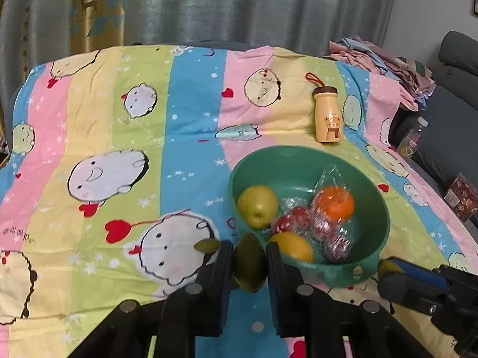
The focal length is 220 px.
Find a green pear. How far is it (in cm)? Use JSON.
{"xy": [257, 205], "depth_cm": 26.4}
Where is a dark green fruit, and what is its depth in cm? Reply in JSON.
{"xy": [250, 266], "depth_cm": 10.9}
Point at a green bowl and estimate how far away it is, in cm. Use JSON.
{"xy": [375, 245], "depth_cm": 21.1}
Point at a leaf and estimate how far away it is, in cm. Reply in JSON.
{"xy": [207, 245], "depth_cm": 25.2}
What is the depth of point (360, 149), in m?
0.539
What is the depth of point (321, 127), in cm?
48.3
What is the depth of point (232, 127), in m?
0.487
